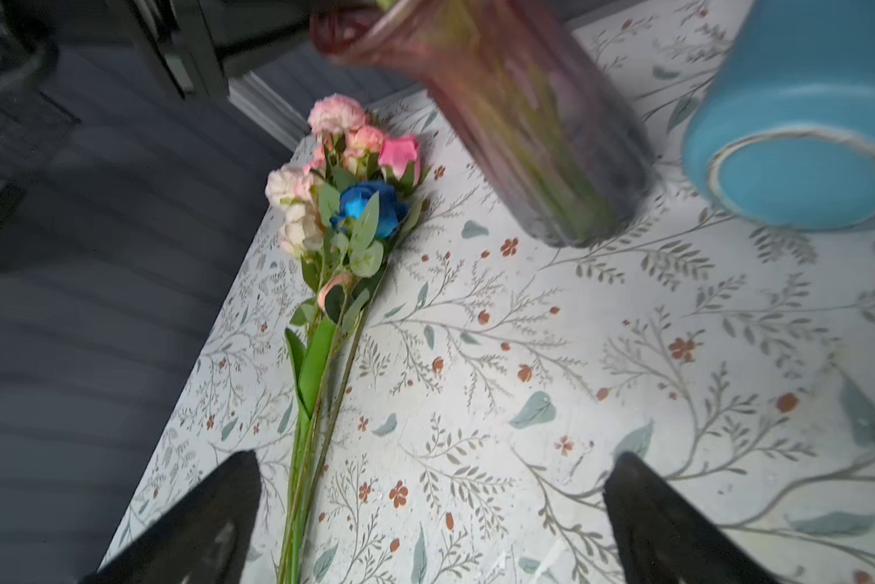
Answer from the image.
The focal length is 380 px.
**Would the vase seen at column 549, row 130 remain out ahead of the end effector after it moves 27 centimetres forward? Format: JSON**
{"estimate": false}

**Would the pale rose seen at column 335, row 115 remain out ahead of the end effector after it moves 50 centimetres forward? Format: JSON**
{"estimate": false}

**Would the dark blue rose seen at column 354, row 198 remain out ahead of the end effector after it moves 20 centimetres forward? Format: JSON**
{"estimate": true}

